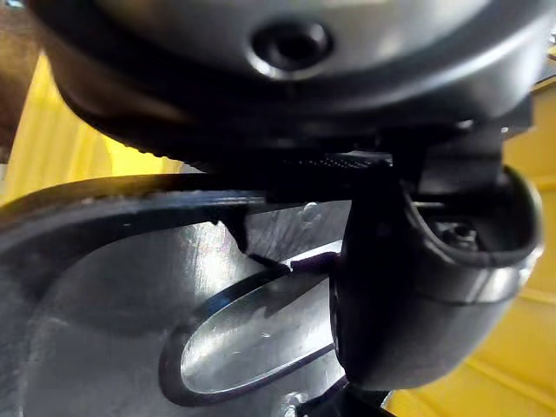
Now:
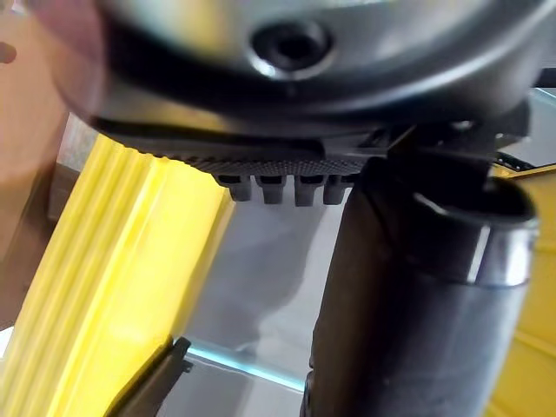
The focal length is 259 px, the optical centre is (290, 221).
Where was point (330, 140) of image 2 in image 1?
on the gripper
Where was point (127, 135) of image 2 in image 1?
on the gripper
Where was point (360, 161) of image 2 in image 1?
on the gripper
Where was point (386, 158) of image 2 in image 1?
on the gripper
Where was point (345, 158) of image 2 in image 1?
on the gripper
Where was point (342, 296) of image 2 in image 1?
on the gripper
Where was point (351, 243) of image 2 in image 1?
on the gripper
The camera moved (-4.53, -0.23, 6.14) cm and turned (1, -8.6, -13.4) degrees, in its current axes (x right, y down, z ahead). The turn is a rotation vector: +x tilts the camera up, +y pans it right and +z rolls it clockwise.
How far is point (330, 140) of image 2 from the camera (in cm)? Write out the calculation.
Match in image 1: it moves with the camera, so can't triangulate
Estimated depth ≈ 5.6 cm
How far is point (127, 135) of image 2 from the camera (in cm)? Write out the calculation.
Match in image 1: it moves with the camera, so can't triangulate
Estimated depth ≈ 6.0 cm
